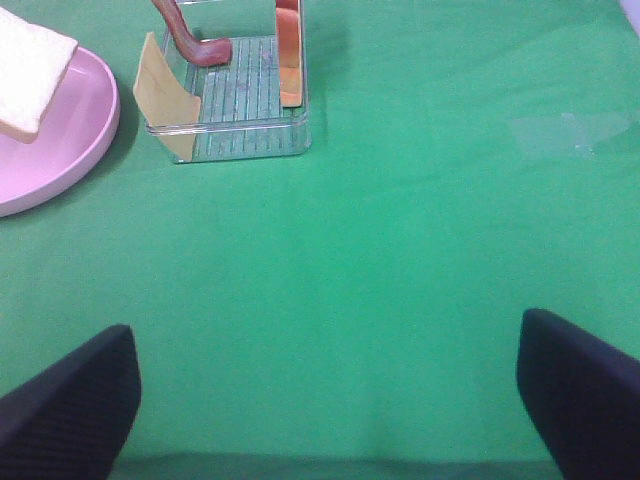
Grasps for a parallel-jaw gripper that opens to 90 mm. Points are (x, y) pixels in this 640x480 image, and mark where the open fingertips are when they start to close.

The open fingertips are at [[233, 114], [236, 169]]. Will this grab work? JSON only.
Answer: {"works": true}

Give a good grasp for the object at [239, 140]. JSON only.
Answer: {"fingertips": [[140, 122], [238, 102]]}

